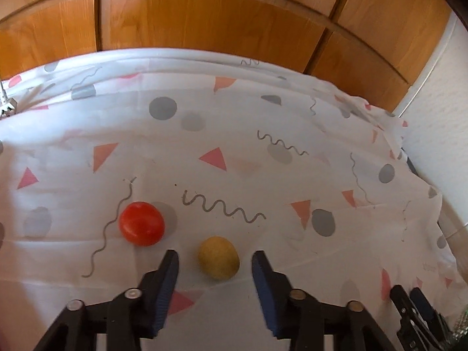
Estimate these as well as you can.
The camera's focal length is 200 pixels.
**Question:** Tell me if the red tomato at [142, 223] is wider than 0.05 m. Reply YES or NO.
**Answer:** NO

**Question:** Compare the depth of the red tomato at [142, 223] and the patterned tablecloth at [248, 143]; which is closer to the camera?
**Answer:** red tomato

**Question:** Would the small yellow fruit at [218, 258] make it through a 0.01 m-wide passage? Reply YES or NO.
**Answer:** NO

